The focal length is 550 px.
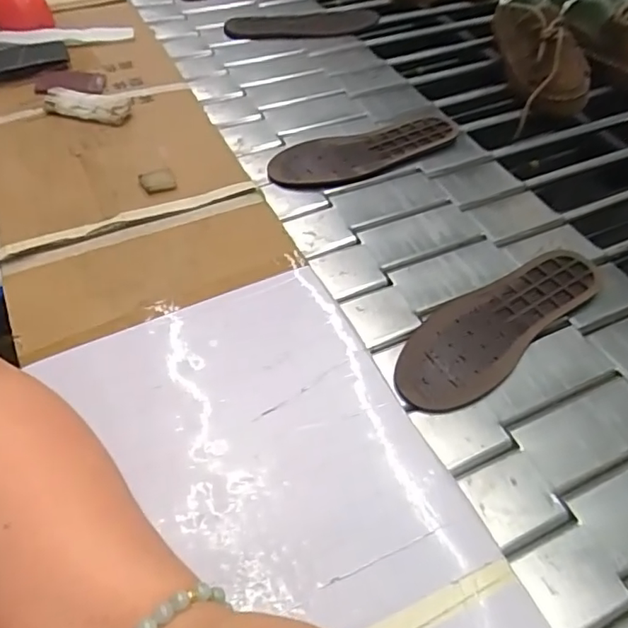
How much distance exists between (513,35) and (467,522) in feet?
2.39

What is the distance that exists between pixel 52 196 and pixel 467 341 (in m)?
0.42

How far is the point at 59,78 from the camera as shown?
0.67 meters

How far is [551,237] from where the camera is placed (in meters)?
0.59

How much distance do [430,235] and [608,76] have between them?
0.45 meters

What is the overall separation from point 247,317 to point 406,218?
0.807 feet

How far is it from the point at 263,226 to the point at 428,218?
0.643 ft

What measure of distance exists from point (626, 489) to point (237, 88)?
2.182ft

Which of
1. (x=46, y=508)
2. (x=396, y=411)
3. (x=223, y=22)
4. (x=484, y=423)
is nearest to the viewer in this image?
(x=46, y=508)

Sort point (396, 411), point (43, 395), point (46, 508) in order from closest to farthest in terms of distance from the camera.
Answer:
point (46, 508) < point (43, 395) < point (396, 411)

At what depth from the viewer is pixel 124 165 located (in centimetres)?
56.5

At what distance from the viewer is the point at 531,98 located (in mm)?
738

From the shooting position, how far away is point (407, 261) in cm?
56.3

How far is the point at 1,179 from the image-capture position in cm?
55.5

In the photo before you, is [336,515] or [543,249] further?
[543,249]

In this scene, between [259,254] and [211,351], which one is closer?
[211,351]

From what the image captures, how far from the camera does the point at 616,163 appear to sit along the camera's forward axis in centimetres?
67.5

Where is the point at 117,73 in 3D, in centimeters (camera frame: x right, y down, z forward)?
(-24.8, -30.2, 68.9)

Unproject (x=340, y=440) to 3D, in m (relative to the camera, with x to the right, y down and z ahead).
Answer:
(0.019, 0.089, 0.386)

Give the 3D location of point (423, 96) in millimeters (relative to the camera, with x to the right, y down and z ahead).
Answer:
(154, -306, 772)

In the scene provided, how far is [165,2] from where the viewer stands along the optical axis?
95.3cm

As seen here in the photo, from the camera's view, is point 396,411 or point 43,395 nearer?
point 43,395

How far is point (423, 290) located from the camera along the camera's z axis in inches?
21.12
